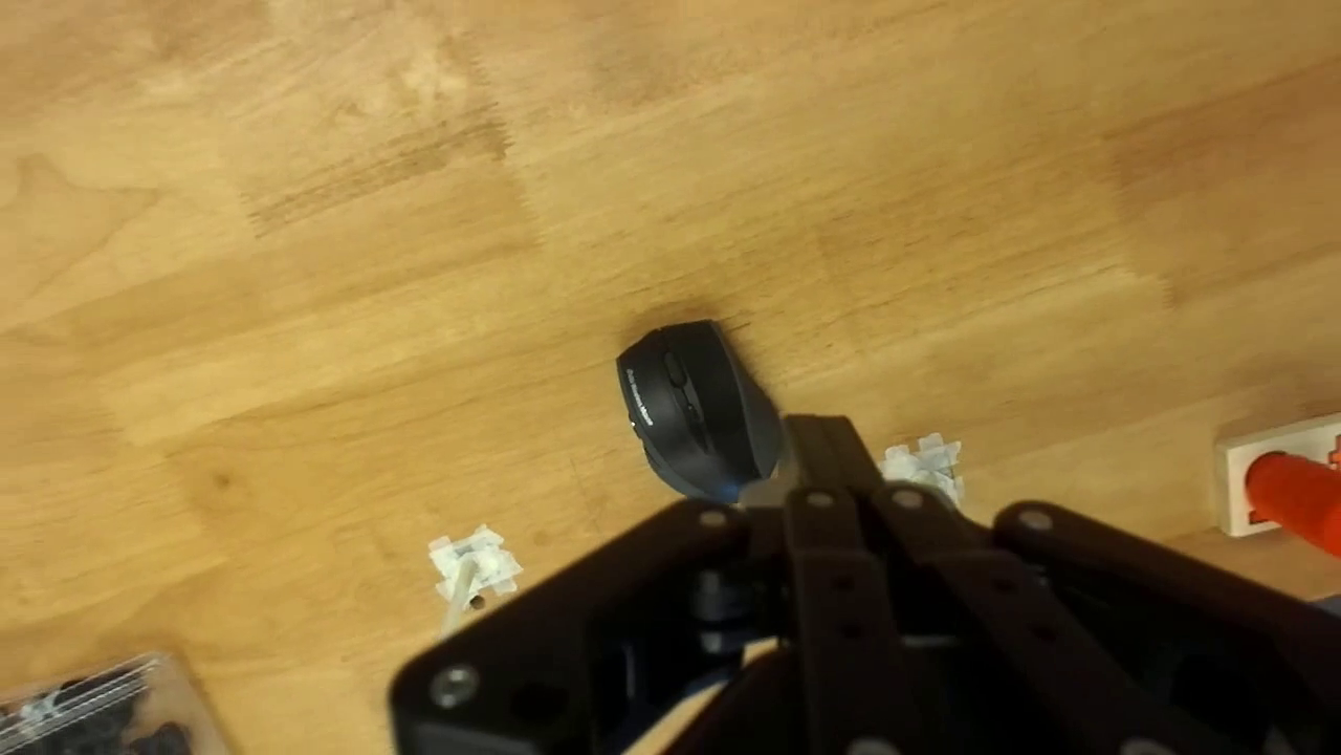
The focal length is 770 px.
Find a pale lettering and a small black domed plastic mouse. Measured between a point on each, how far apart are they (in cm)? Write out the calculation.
Pale lettering: at (638, 398), depth: about 37.7 cm
Small black domed plastic mouse: at (703, 414), depth: about 37.5 cm
Gap across the image: about 3.3 cm
Depth gap = 37.7 - 37.5 = 0.2 cm
Total distance = sqrt(gap across the image^2 + depth gap^2) = sqrt(3.3^2 + 0.2^2) = 3.3 cm
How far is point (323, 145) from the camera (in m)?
0.370
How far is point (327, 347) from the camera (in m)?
0.399
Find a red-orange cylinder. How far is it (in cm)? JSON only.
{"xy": [1297, 497], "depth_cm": 37.4}
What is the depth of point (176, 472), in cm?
41.8
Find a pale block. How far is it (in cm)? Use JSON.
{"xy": [1233, 494], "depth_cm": 41.5}
